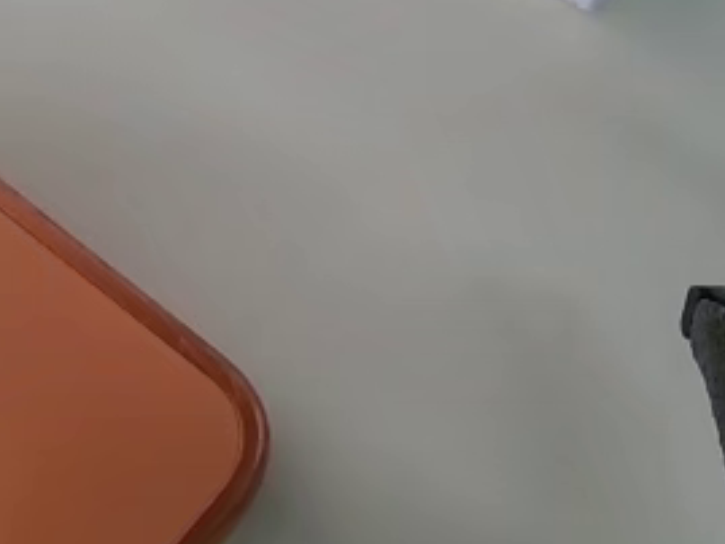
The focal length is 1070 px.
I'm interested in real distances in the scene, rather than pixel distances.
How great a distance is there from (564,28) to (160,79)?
0.229 feet

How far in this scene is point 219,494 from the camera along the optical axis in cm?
12.2

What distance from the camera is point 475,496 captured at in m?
0.14

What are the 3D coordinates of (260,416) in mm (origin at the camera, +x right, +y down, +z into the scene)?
(-12, 17, 128)

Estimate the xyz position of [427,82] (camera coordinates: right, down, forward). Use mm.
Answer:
(10, -31, 175)

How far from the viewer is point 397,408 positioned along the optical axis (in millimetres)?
144

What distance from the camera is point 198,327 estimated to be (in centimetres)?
14.6

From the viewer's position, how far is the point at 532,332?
0.15 m

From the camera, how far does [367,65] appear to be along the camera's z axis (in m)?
0.17

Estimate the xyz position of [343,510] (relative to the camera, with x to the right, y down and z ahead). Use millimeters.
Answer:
(-3, 30, 137)

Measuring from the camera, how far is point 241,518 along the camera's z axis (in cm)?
13.4

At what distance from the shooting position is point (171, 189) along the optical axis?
15.7 cm

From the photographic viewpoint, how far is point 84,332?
5.07 inches
